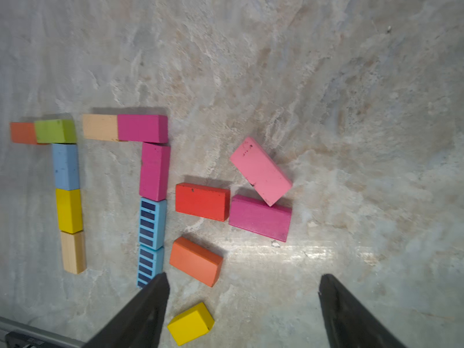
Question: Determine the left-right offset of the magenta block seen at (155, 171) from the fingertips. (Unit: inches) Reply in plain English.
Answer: Centering the tool tip on the magenta block seen at (155, 171) calls for a sideways translation of 4.3 in left.

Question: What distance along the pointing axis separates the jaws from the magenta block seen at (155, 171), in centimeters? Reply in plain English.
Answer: Along the tool axis, the magenta block seen at (155, 171) sits beyond the tool tip by 14.0 cm.

